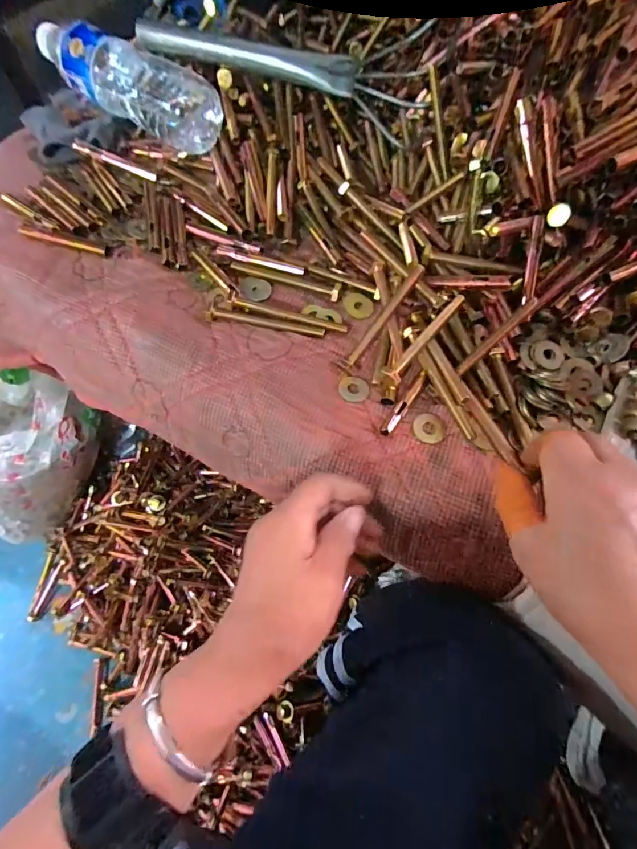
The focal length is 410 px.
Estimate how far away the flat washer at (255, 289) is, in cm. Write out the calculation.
Opposite edges: (239, 289), (272, 289)
True size ~ 3.0 cm
Size in pixels = 272 - 239 = 33 px
Distance from the camera = focal length * true size / size in pixels = 410 * 3.0 / 33 = 37.3 cm
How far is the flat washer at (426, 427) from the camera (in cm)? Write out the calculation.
Opposite edges: (412, 429), (445, 429)
True size ~ 2.6 cm
Size in pixels = 445 - 412 = 33 px
Distance from the camera = focal length * true size / size in pixels = 410 * 2.6 / 33 = 32.3 cm
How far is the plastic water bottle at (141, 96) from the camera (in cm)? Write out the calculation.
Opposite edges: (36, 27), (221, 130)
True size ~ 21.9 cm
Size in pixels = sqrt((221 - 36)**2 + (130 - 27)**2) = 212 px
Distance from the camera = focal length * true size / size in pixels = 410 * 21.9 / 212 = 42.4 cm
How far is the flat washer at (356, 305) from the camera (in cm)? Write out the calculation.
Opposite edges: (342, 305), (374, 305)
True size ~ 2.9 cm
Size in pixels = 374 - 342 = 32 px
Distance from the camera = focal length * true size / size in pixels = 410 * 2.9 / 32 = 37.2 cm
